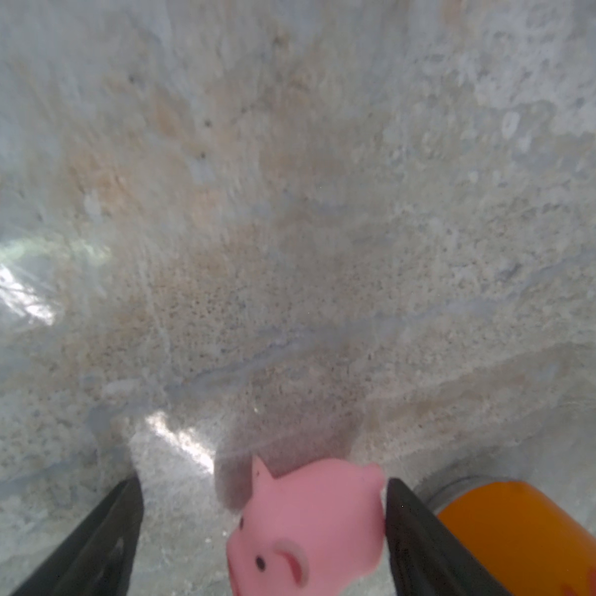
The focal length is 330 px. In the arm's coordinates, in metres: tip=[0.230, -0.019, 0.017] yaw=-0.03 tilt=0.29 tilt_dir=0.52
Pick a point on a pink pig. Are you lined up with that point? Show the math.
Pink pig: at (306, 541)
Where the gripper would land: (258, 498)
Offset right in the image ≈ 0.010 m
Offset up in the image ≈ -0.004 m
Image right, in the arm's axes = (cos(yaw), sin(yaw)) = (cos(-0.03), sin(-0.03)) = (1.000, -0.030)
Image up, in the arm's axes = (-sin(yaw), cos(yaw)) = (0.030, 1.000)
Move = offset right × image right + offset up × image up = 0.010 × (1.000, -0.030) + (-0.004) × (0.030, 1.000) = (0.010, -0.004) m
New position = tip + move = (0.230, -0.019) + (0.010, -0.004) = (0.240, -0.023) m
Length of the move = √(0.010² + (-0.004)²) = 0.011 m
Lined up (within 0.02 m)? 0.011 < 0.02, so yes
